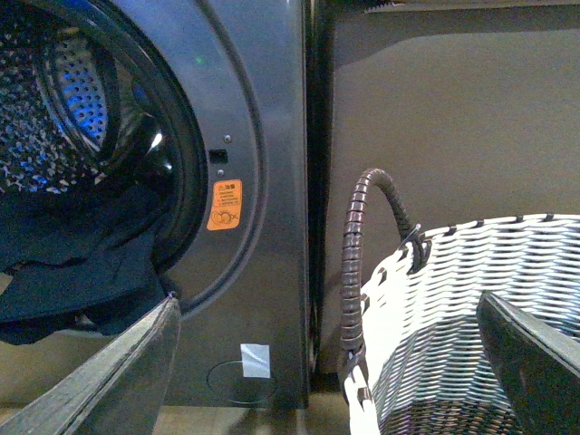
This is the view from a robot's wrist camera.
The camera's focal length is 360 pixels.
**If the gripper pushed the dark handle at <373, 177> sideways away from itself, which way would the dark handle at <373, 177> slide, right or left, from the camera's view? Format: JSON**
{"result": "right"}

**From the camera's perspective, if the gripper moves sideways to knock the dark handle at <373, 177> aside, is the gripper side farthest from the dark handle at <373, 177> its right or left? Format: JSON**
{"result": "left"}

